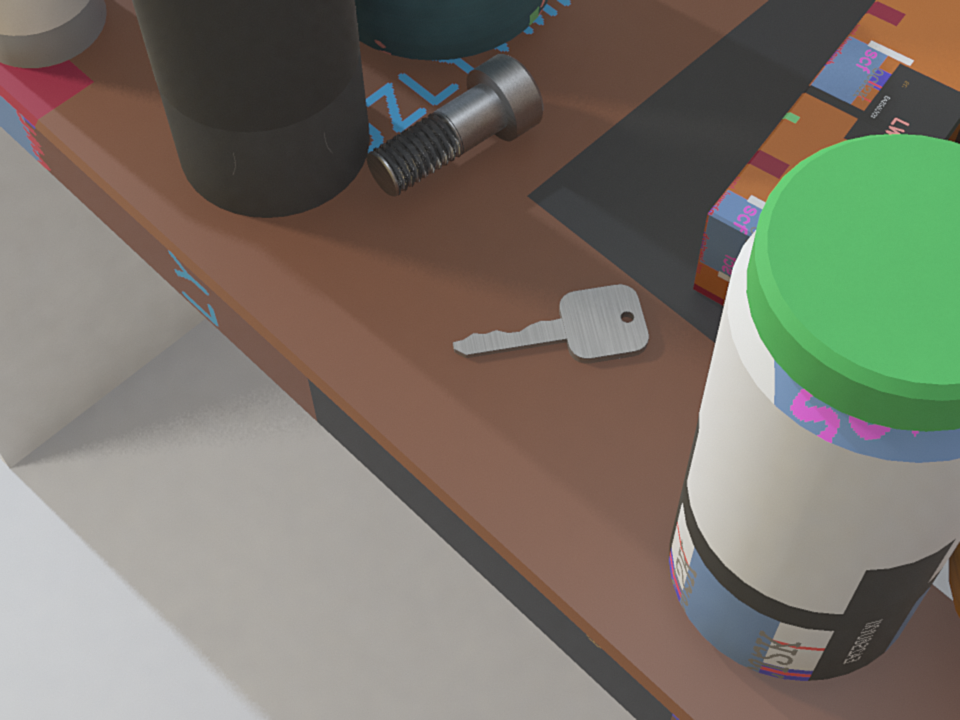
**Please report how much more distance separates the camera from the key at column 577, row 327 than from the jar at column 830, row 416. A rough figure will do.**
Approx. 16cm

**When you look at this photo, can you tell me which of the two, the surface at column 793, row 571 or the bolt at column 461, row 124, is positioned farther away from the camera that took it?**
The bolt at column 461, row 124

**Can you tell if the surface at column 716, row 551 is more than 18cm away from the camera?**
Yes

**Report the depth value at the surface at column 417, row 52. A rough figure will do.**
Approx. 47cm

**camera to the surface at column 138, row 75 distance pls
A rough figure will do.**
Approx. 48cm

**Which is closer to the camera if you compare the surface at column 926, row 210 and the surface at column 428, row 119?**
The surface at column 926, row 210

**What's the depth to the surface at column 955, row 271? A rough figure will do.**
Approx. 26cm

